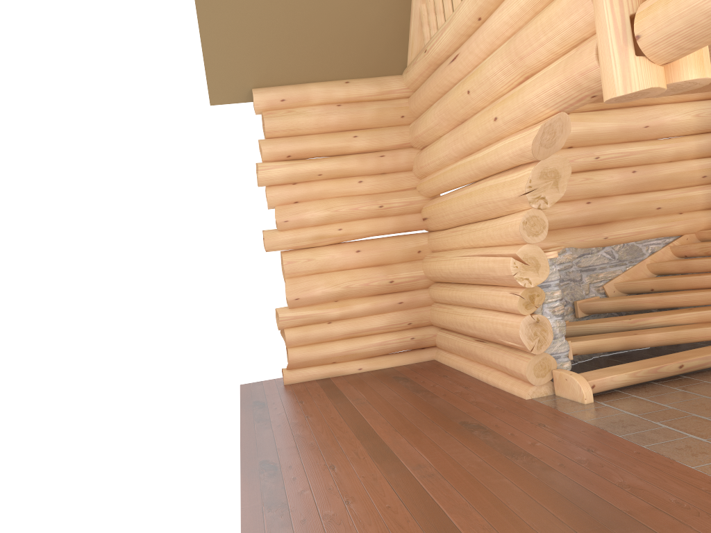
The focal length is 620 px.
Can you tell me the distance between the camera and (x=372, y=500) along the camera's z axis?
14.4 feet

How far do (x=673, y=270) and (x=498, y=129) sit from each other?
3391 mm

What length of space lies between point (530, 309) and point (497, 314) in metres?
0.68

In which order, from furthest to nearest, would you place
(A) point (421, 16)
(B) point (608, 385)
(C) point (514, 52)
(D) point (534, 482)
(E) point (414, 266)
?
(E) point (414, 266) > (A) point (421, 16) > (B) point (608, 385) > (C) point (514, 52) > (D) point (534, 482)

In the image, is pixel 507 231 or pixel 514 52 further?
pixel 507 231

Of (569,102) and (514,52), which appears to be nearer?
(569,102)

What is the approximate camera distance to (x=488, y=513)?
3.94 m

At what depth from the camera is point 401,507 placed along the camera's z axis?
4.20 metres

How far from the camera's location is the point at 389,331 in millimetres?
9441

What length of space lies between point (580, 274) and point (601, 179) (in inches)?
49.5

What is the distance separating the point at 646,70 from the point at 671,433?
281 cm

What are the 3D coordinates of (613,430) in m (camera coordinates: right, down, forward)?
(2.16, 1.38, 5.16)

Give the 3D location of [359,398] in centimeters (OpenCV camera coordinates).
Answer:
(5, 163, 758)

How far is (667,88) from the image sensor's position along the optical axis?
4.45 m

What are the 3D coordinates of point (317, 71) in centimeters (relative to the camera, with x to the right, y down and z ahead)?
(-56, -287, 909)

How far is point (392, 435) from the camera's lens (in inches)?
231

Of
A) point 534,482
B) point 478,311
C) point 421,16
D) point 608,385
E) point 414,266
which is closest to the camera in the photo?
point 534,482

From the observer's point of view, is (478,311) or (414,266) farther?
(414,266)

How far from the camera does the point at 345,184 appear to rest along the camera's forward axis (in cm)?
923

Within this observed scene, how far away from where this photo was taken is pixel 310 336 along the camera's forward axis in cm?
914

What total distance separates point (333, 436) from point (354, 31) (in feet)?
18.9

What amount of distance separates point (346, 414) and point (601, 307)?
3511 millimetres

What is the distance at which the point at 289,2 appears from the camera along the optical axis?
27.5 ft
